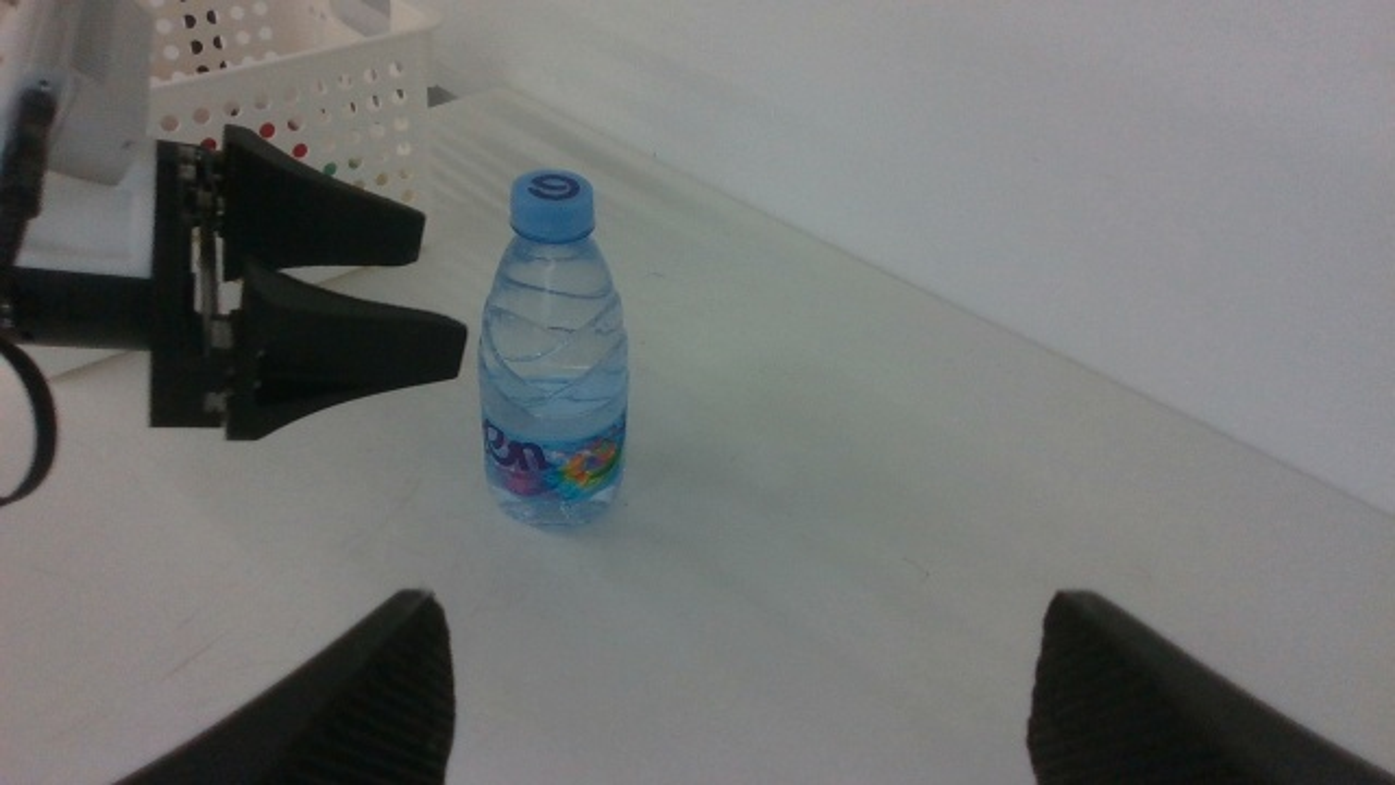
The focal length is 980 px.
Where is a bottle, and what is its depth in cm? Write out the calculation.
Position in the image: (554, 363)
Edge pixels: (480, 348), (626, 348)
Span in the image = 626 - 480 = 146 px
Actual span ≈ 6.0 cm
Depth = focal length · actual span / span in the image = 980 · 6.0 / 146 = 40.3 cm
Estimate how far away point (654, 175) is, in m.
0.762
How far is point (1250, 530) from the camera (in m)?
0.500
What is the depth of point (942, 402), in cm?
56.3
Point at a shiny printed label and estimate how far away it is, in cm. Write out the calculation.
Position in the image: (563, 469)
Edge pixels: (488, 461), (623, 457)
Span in the image = √((623 - 488)² + (461 - 457)²) = 135 px
Actual span ≈ 6.0 cm
Depth = focal length · actual span / span in the image = 980 · 6.0 / 135 = 43.6 cm
